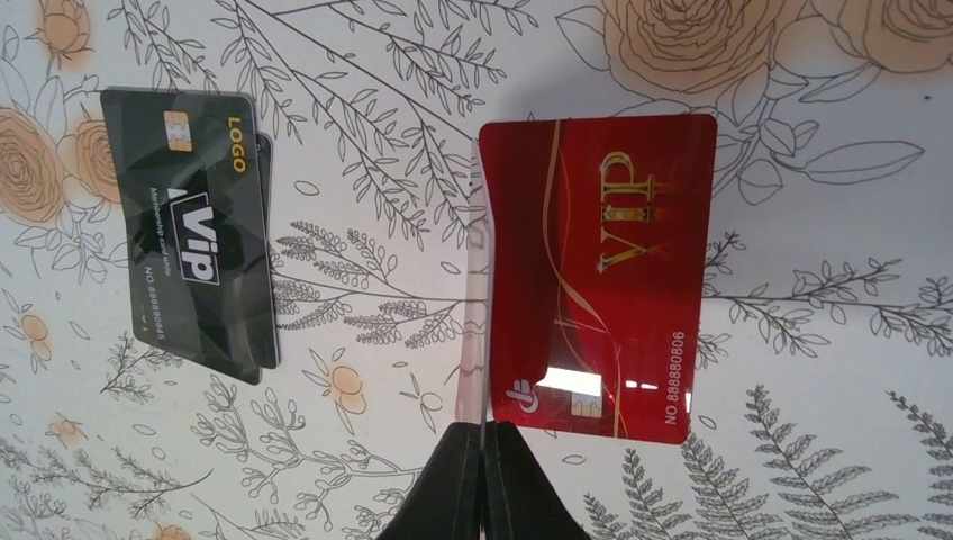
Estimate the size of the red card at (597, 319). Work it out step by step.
Actual span ~ 8.4 cm
Endpoints: (597, 119), (597, 433)
Span in the image = 433 - 119 = 314 px
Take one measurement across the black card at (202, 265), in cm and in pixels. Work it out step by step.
Actual span ~ 9.1 cm
Endpoints: (178, 94), (217, 369)
Span in the image = sqrt((217 - 178)**2 + (369 - 94)**2) = 278 px
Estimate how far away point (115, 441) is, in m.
0.200
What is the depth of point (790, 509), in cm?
12.8
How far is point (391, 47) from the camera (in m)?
0.118
